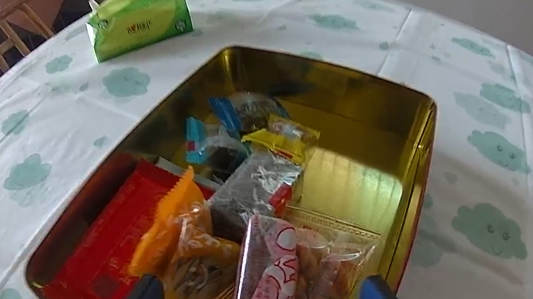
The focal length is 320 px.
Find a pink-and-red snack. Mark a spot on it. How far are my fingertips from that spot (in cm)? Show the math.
Where the fingertips would meet: pixel (262, 279), depth: about 12.9 cm
Pink-and-red snack: pixel (267, 271), depth: about 12.9 cm
Forward = object depth - fingertip depth = 12.9 - 12.9 = 0.0 cm
Right of the fingertips: about 0.2 cm
Down from the fingertips: about -0.3 cm
Total distance = sqrt(forward^2 + right^2 + down^2) = sqrt(0.0^2 + 0.2^2 + (-0.3)^2) = 0.4 cm
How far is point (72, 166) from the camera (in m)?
0.254
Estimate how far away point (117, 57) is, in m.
0.359
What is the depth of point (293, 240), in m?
0.137
